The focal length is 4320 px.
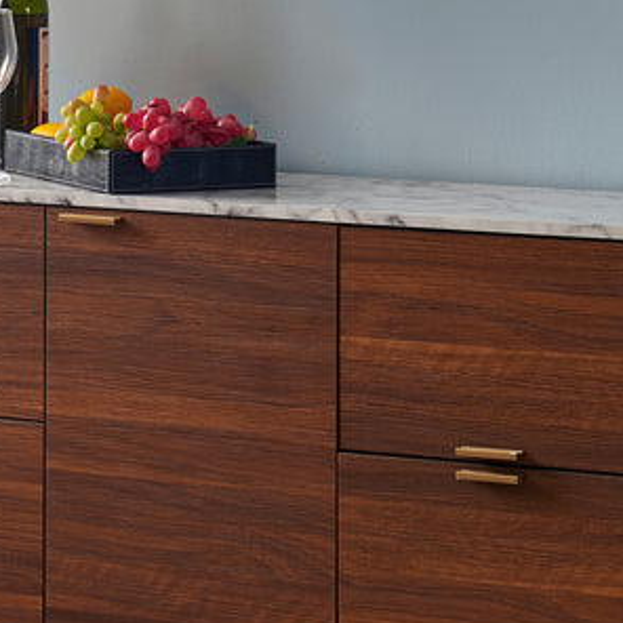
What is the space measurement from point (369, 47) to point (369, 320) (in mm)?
759

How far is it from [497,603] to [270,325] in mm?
465

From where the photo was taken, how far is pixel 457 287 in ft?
17.0

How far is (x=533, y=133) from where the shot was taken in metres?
5.78

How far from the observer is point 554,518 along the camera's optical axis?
16.9 ft

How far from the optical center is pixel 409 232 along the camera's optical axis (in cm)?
523

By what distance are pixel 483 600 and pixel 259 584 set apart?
356 millimetres

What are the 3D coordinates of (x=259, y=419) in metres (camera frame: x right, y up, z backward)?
(-0.06, -0.14, -5.41)

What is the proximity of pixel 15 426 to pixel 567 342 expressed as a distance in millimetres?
905

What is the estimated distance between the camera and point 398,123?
5923 mm

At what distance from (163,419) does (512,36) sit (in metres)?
0.73

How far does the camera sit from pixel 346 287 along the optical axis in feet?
17.4

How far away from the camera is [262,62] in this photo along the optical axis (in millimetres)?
6061

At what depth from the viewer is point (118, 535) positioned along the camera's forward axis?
18.3 ft

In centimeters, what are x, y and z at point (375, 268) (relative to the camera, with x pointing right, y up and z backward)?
(8, 5, -526)

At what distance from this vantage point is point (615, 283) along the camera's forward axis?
505 cm

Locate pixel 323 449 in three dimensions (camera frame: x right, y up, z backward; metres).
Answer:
(0.01, -0.17, -5.35)

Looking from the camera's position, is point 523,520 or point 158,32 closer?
point 523,520

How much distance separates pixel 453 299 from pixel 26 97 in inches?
38.9
